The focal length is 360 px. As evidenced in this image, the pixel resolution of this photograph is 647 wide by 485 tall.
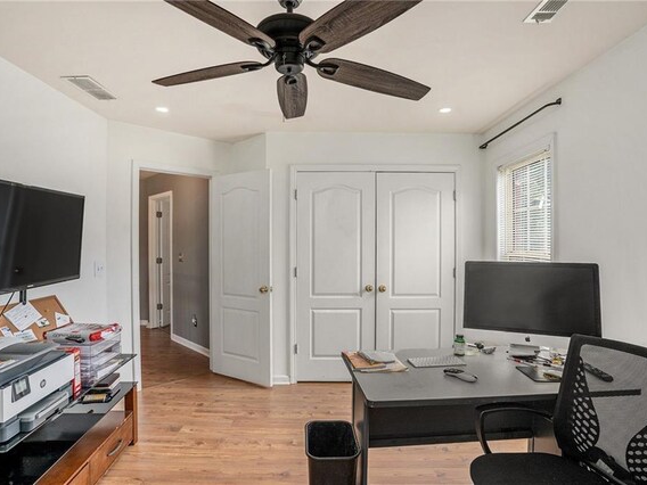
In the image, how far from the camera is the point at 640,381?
132 cm

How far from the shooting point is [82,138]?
276cm

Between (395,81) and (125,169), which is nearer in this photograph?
(395,81)

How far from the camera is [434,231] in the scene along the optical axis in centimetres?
359

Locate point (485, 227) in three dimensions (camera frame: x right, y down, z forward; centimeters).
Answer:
(161, -15, 360)

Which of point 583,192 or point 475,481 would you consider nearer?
point 475,481

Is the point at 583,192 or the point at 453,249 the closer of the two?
the point at 583,192

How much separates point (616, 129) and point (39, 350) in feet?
10.2

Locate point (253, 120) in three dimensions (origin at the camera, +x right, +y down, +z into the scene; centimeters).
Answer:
(-62, -108, 314)

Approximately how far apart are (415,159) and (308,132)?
3.63 feet

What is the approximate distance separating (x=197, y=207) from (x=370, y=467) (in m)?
3.60

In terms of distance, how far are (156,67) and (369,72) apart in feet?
4.53

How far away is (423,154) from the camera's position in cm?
361

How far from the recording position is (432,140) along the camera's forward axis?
360cm

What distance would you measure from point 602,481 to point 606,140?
5.74 ft

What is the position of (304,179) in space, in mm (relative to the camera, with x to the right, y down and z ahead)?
(-189, -627, 3528)

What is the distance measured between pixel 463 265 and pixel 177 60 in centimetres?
302

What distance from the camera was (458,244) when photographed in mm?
3605

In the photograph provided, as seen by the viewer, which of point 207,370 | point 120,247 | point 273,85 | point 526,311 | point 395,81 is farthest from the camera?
point 207,370

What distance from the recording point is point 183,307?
4.94 meters

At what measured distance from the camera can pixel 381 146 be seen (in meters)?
3.59

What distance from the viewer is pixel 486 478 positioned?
1.36 m

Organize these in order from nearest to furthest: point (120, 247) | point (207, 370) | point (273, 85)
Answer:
1. point (273, 85)
2. point (120, 247)
3. point (207, 370)
